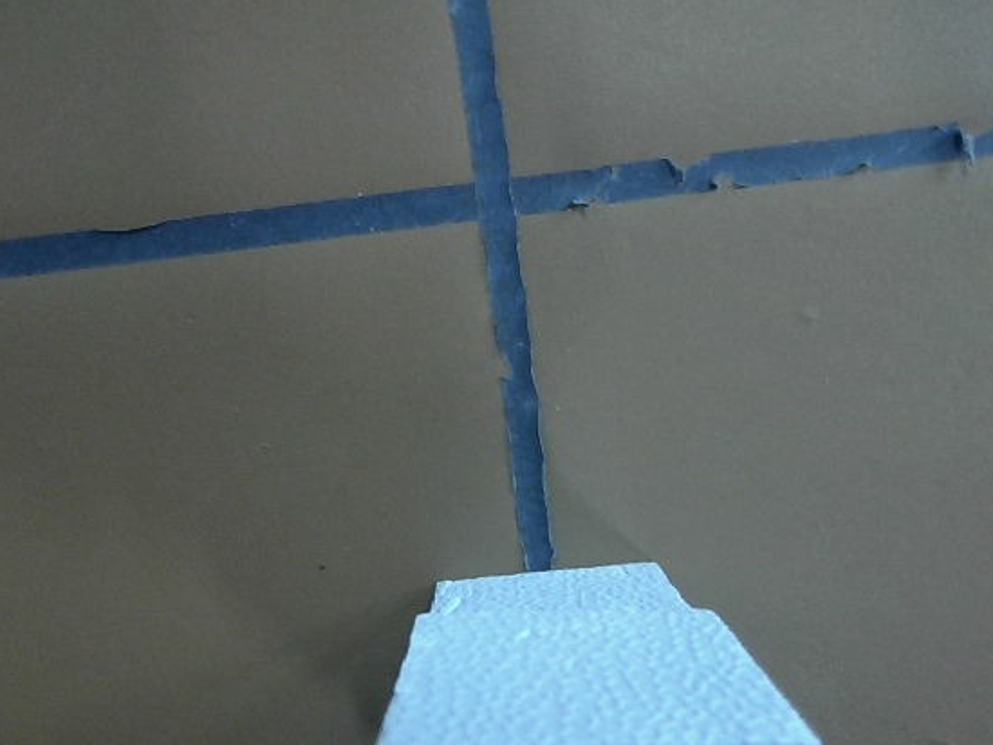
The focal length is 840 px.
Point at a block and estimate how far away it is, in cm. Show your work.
Position in the image: (555, 706)
Edge pixels: (394, 698), (784, 698)
Size in the image = 784 - 394 = 390 px
Physical size ≈ 6.3 cm
Depth = focal length * physical size / size in the image = 840 * 6.3 / 390 = 13.6 cm
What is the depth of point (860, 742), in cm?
23.5
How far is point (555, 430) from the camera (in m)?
0.227
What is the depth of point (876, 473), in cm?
23.0
